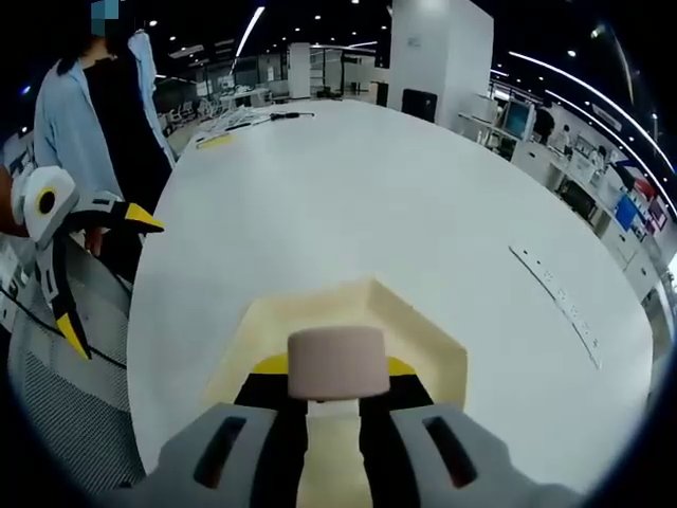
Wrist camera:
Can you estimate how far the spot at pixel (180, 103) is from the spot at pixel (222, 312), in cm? That's roughly 739.5 cm.
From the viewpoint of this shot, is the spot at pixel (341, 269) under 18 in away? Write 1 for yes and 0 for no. 1
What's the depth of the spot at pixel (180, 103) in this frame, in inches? Maybe 161.9 in.
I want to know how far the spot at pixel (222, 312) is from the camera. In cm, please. Close to 21.6 cm.
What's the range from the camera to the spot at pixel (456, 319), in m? Its depth is about 0.213 m.
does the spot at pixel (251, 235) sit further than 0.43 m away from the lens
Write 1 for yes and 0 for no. 0
